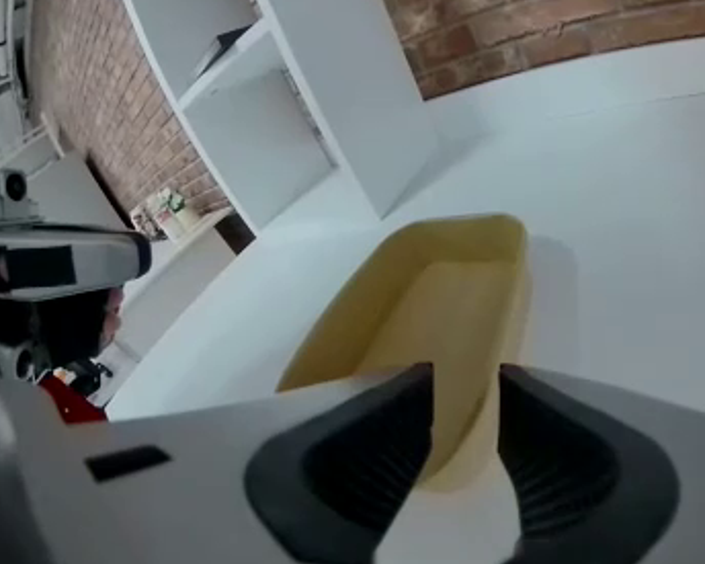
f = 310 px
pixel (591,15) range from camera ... 10.2 inches.
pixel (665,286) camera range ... 4.8 inches.
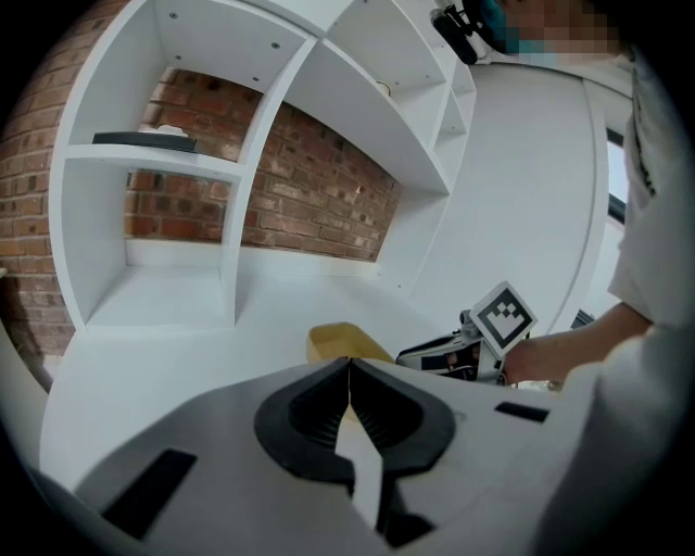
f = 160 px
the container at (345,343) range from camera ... 12.5 inches.
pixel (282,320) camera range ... 13.1 inches.
